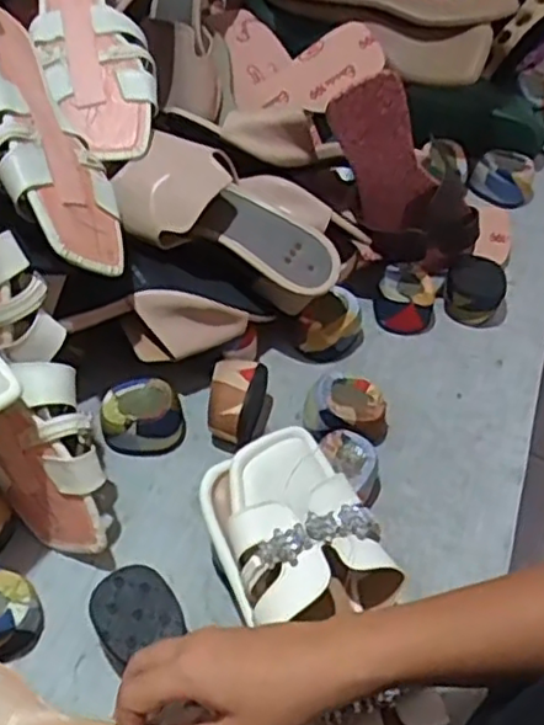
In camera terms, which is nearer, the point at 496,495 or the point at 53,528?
the point at 53,528

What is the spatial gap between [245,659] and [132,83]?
0.421 meters

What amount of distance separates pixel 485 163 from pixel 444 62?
120mm

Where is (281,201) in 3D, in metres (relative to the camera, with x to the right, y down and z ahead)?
(0.007, -0.129, 0.602)

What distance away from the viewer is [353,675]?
0.370 metres

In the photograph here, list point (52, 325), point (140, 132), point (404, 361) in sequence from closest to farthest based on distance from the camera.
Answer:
point (52, 325)
point (140, 132)
point (404, 361)

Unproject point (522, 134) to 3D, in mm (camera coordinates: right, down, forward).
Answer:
(264, -241, 805)

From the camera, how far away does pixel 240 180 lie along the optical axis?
2.004 feet

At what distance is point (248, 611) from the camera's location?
18.56 inches

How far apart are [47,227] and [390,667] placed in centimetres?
32.6

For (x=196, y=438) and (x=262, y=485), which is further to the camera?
(x=196, y=438)

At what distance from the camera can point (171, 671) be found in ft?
1.248

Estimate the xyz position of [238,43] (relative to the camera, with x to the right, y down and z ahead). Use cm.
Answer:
(-3.2, -30.1, 70.6)

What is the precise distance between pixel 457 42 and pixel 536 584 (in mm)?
509

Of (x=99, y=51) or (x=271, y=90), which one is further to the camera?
(x=271, y=90)

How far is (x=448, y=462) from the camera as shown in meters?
0.589

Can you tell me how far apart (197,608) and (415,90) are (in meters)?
0.537

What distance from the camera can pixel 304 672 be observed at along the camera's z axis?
37.4cm

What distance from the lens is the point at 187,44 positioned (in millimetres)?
655

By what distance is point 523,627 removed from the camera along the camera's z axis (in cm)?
37.4

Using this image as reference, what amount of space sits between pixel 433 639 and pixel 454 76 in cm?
55.1

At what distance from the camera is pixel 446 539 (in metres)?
0.550

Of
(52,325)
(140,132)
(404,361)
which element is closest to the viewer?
(52,325)
